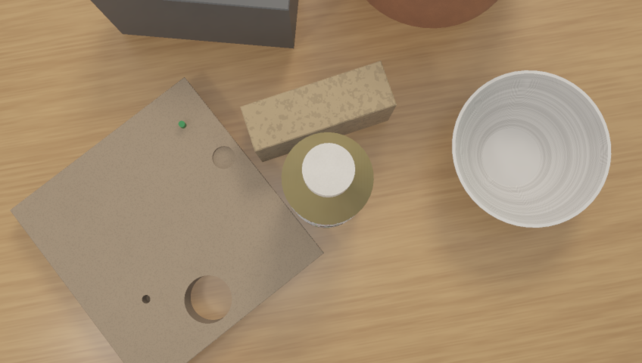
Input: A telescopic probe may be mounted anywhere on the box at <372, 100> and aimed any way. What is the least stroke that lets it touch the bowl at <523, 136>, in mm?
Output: 46 mm.
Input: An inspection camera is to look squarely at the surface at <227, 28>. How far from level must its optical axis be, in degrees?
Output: 0 deg.
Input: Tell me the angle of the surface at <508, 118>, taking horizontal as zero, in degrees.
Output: 50 deg.
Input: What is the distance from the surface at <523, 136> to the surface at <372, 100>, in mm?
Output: 140 mm.
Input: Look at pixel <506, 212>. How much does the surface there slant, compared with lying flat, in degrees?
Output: 59 deg.
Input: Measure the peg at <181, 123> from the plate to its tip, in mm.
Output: 6 mm.
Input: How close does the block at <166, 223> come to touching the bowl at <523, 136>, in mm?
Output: 116 mm.
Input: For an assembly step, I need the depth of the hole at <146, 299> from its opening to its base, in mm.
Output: 12 mm.
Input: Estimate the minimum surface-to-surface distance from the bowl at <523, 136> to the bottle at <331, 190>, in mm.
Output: 65 mm.
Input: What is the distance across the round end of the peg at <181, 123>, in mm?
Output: 5 mm.
